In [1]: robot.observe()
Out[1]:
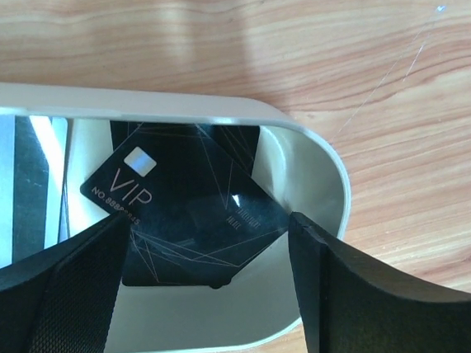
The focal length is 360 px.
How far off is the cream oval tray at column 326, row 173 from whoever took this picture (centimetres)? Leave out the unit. 14.0
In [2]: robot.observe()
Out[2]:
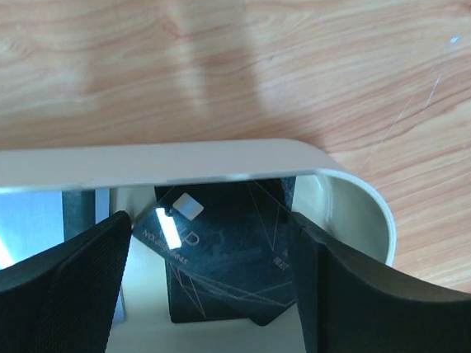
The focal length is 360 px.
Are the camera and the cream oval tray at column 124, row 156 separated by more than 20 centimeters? No
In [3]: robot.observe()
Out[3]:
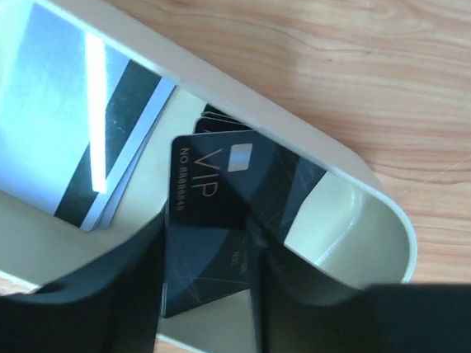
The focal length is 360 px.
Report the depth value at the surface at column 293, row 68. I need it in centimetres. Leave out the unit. 13.6
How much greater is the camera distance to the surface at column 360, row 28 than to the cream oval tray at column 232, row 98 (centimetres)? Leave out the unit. 2.1
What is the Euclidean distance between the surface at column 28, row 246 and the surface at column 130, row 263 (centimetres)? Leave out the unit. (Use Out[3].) 8.4
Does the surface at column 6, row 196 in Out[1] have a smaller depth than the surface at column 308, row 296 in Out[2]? No
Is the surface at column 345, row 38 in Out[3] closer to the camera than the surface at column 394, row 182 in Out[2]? Yes
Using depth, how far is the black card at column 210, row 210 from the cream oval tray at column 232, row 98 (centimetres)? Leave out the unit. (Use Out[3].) 4.0
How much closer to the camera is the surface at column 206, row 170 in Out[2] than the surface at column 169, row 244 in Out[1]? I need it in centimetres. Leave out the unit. 4.5
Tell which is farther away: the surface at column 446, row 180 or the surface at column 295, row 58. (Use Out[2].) surface at column 446, row 180
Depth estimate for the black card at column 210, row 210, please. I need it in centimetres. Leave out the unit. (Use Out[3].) 12.5
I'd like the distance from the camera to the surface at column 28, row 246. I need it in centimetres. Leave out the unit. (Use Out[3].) 14.6
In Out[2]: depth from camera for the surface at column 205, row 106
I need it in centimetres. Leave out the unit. 14.5
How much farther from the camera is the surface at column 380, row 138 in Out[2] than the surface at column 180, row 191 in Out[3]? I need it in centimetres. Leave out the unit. 5.0
